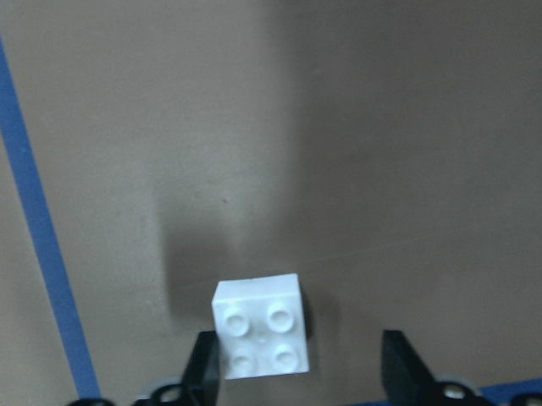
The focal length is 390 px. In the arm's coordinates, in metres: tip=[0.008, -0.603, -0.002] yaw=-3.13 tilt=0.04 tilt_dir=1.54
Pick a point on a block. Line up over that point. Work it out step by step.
Block: at (258, 310)
Going straight down, the gripper lands at: (303, 345)
Gap right in the picture: about -0.017 m
Gap up in the picture: about 0.021 m
Picture right, in the arm's axes = (cos(yaw), sin(yaw)) = (cos(-3.13), sin(-3.13)) = (-1.000, -0.012)
Picture up, in the arm's axes = (-sin(yaw), cos(yaw)) = (0.012, -1.000)
Move = gap right * picture right + gap up * picture up = -0.017 * (-1.000, -0.012) + 0.021 * (0.012, -1.000) = (0.017, -0.021) m
New position = tip + move = (0.008, -0.603) + (0.017, -0.021) = (0.025, -0.624) m
Distance to move = sqrt(0.017^2 + (-0.021)^2) = 0.027 m
Lined up to begin with (within 0.02 m)? 0.027 >= 0.02, so no
